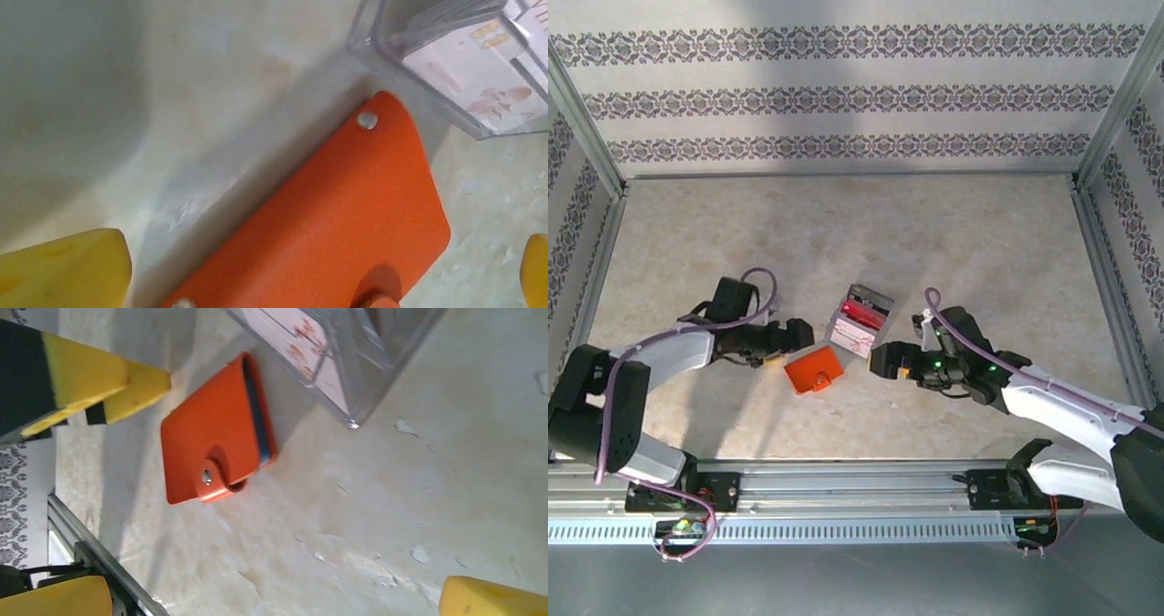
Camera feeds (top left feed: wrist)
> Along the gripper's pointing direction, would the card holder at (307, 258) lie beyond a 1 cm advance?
yes
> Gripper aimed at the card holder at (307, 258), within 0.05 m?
yes
